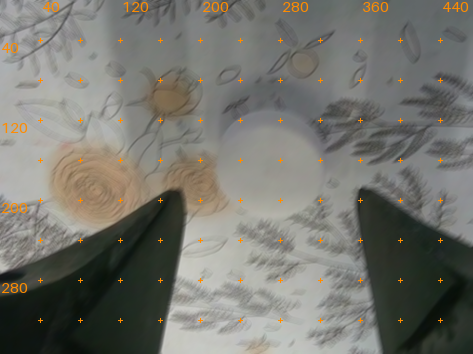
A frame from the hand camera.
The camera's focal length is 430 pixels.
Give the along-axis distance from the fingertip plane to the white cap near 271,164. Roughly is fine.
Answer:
1cm
